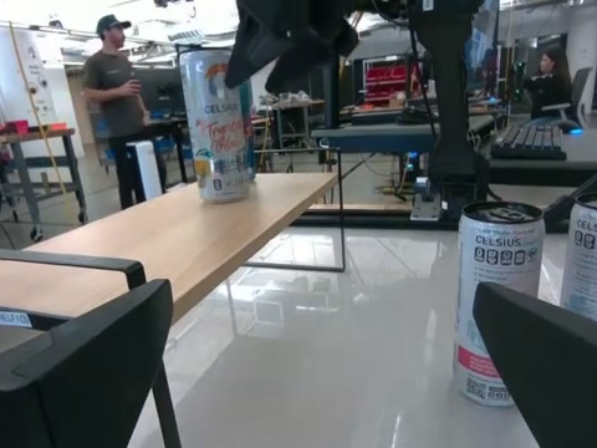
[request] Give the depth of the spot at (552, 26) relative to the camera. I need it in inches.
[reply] 144.7 in
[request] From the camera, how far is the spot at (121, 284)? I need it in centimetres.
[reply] 24.8 cm
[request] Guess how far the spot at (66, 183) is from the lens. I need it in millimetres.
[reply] 3568 mm
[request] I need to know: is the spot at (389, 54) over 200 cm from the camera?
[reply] Yep
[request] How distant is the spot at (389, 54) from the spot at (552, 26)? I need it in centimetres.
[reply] 145.5 cm
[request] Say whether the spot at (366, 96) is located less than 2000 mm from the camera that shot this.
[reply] Nope
